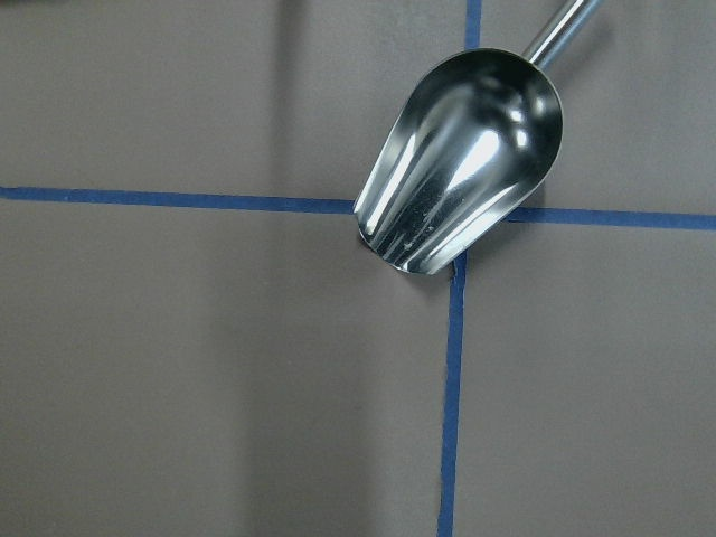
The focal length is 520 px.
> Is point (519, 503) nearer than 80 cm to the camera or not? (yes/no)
Yes
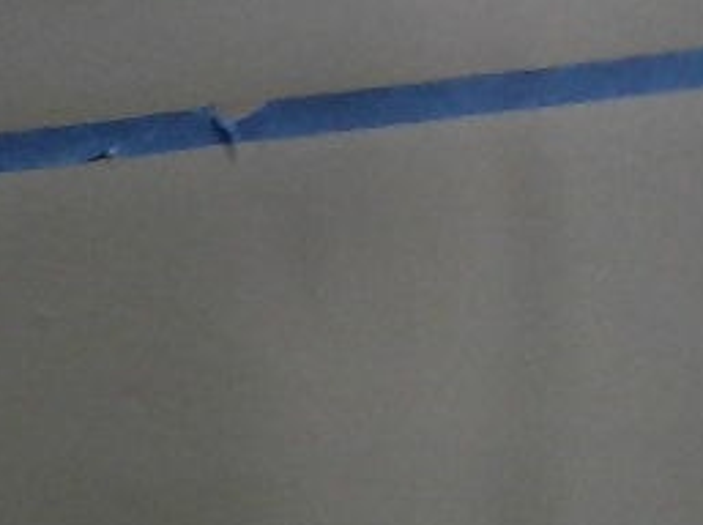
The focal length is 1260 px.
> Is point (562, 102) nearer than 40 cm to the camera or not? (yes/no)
Yes
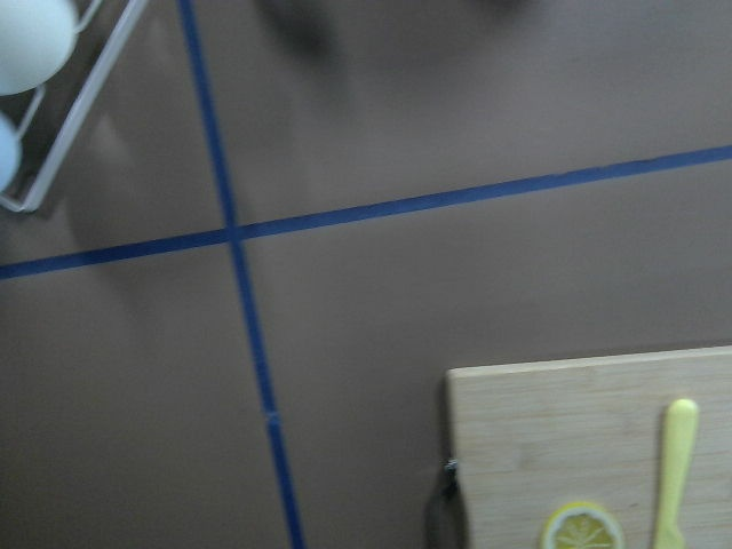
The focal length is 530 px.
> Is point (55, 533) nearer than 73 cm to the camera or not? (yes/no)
Yes
